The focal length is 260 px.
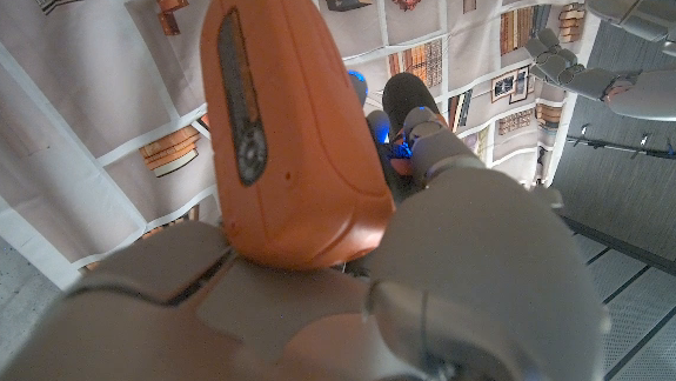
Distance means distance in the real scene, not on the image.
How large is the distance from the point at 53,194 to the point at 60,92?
0.178 m

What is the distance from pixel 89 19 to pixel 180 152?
22.9cm

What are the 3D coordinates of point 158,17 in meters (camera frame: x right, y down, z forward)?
(-0.317, -0.282, 0.484)

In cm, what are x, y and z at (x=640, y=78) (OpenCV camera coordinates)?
(27.4, -9.3, 23.4)

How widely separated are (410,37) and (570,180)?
193.7 centimetres

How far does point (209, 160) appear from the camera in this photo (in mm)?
604

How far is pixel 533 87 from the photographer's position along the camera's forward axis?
3.027 ft

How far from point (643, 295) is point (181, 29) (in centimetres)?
232.7

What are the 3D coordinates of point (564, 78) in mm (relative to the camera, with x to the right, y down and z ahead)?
(241, -109, 276)

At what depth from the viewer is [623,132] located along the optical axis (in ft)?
5.045

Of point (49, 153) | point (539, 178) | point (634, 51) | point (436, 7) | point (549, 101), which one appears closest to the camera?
point (49, 153)

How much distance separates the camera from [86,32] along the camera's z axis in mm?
456

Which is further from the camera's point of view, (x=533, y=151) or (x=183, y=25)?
(x=533, y=151)

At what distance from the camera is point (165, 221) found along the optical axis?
0.611 meters

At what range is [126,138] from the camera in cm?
52.7

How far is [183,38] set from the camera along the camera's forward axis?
1.648ft

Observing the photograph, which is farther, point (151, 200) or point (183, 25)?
point (151, 200)

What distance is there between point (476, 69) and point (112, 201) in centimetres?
98.9

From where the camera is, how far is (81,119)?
0.487 m

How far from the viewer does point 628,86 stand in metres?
0.241

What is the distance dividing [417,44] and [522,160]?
0.672m

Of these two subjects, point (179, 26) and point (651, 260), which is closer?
point (179, 26)

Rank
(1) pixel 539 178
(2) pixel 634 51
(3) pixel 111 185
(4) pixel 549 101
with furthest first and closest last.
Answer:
1. (2) pixel 634 51
2. (1) pixel 539 178
3. (4) pixel 549 101
4. (3) pixel 111 185
